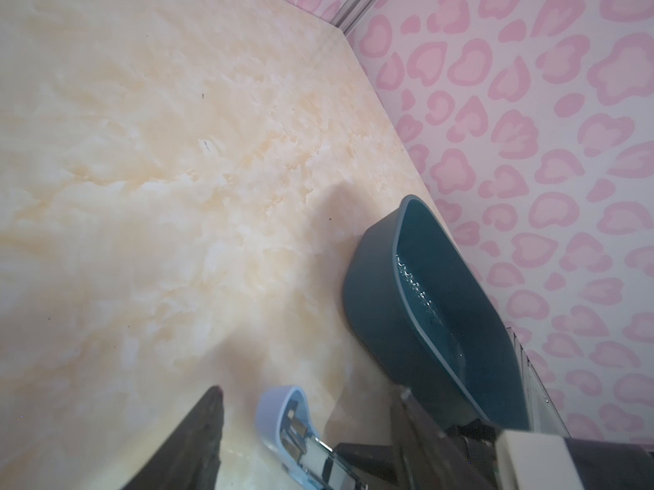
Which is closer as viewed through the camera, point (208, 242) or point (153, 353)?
point (153, 353)

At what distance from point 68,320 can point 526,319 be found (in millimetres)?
770

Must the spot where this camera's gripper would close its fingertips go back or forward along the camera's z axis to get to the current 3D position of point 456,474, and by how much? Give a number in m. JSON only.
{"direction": "back", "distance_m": 0.032}

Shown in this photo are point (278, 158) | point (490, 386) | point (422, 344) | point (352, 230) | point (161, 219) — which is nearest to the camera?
point (161, 219)

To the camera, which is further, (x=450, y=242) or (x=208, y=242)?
(x=450, y=242)

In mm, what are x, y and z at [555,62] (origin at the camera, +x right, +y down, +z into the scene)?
(377, -283, 487)

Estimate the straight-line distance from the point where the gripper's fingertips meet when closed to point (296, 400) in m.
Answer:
0.082

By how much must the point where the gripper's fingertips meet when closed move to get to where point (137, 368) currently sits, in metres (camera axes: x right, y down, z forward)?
(-0.083, 0.005, 0.032)

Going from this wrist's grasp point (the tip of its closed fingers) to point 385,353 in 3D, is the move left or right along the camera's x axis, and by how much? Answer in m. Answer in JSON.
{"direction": "right", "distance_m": 0.057}

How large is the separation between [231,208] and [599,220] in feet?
2.115

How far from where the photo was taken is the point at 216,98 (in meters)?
0.231

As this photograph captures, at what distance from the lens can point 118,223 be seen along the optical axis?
14.1 centimetres

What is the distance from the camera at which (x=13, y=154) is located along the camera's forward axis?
0.387 ft

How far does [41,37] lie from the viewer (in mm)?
145

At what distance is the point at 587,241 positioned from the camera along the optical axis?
1.797ft

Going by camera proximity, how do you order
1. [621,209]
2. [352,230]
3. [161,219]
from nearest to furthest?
[161,219] < [352,230] < [621,209]

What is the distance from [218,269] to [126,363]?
6.9 cm

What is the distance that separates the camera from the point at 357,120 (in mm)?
447

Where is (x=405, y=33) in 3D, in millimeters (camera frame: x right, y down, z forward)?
(156, -398, 564)

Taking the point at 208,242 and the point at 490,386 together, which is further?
the point at 490,386

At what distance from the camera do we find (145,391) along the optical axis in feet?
0.410

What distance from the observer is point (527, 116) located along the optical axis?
0.526 meters

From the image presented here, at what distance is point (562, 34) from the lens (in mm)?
473

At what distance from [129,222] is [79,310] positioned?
0.162ft

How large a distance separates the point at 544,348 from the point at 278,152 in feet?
2.322

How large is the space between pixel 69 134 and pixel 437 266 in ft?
1.149

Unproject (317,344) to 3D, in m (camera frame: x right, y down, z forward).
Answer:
(-0.008, 0.073, 0.215)
